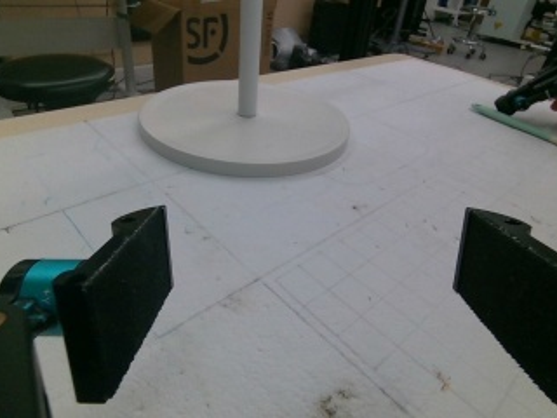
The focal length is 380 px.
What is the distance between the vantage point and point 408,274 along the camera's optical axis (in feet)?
0.782

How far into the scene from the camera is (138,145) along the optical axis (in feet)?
1.124

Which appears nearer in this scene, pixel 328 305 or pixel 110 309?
pixel 110 309

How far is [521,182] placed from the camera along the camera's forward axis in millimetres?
364

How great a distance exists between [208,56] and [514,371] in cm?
171.8

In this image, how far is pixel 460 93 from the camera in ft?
2.008

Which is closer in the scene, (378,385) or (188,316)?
(378,385)

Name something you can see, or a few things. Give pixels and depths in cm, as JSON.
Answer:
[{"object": "white stand", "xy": [244, 131], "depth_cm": 35.7}, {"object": "green handle", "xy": [514, 122], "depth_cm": 49.3}]

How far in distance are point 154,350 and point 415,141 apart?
35.1 cm

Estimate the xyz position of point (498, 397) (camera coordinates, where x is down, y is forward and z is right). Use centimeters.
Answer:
(8.8, 17.5, 10.2)

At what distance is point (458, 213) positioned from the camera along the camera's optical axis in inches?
11.99

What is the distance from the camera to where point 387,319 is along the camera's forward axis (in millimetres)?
207

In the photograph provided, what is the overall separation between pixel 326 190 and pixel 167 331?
17.6 centimetres

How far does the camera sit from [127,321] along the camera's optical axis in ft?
0.256

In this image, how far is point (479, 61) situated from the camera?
3.396 meters

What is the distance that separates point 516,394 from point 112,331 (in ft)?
0.621

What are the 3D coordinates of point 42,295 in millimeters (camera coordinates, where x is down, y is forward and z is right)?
(17, 74, -47)
